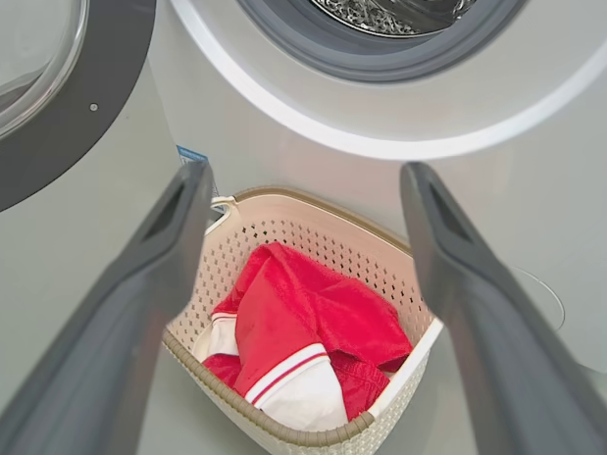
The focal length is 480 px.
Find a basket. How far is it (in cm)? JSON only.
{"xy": [284, 217], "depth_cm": 58.6}
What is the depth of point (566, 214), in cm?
40.7
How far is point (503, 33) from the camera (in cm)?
37.3
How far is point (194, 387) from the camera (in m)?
0.55
